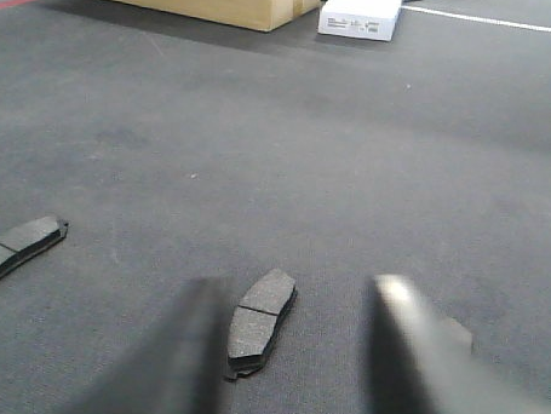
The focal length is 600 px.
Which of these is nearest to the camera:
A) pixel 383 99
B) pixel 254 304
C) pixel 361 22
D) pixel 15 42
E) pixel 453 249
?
pixel 254 304

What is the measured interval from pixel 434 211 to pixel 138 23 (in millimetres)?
745

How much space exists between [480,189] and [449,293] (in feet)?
0.625

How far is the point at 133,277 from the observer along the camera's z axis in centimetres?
50.7

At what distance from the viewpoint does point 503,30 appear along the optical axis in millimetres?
1191

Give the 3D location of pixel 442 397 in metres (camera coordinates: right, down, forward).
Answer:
(0.023, 0.027, 0.086)

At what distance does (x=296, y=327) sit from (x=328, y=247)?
109 millimetres

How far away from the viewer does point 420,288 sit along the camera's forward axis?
0.506 metres

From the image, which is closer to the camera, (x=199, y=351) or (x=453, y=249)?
(x=199, y=351)

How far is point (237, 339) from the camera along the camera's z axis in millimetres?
438

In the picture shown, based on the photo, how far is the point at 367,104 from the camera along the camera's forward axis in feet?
2.749

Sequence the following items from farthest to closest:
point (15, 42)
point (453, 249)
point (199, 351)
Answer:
point (15, 42) > point (453, 249) > point (199, 351)

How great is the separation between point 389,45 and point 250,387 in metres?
0.811

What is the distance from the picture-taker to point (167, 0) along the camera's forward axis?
3.828 feet

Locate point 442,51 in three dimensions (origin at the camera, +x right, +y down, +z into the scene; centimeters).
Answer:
(30.2, -28.2, 106.1)

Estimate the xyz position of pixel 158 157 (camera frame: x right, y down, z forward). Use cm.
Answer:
(-13.3, -5.6, 68.0)

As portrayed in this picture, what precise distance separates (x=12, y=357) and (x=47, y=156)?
298mm

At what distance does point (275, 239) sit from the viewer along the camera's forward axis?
559 mm

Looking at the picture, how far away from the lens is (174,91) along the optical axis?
849 mm

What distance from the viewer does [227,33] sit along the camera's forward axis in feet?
3.576

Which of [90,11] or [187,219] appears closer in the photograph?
[187,219]

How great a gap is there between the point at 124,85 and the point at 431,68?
1.633ft

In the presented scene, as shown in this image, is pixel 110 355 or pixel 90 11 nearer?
pixel 110 355
